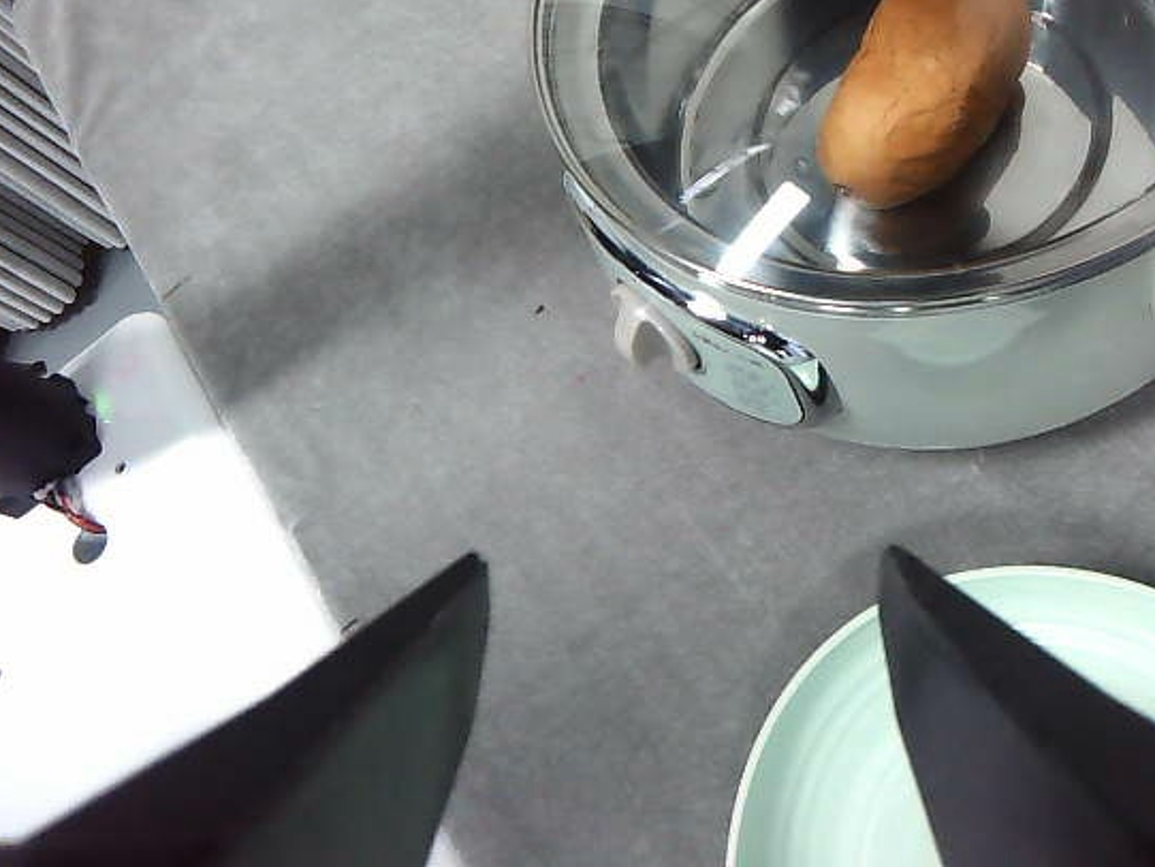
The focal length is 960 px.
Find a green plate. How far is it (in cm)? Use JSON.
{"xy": [825, 793], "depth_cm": 33.0}
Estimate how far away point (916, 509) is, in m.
0.365
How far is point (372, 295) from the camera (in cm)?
47.5
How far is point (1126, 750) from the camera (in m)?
0.079
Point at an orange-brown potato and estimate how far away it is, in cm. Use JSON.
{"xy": [925, 92], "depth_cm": 31.6}
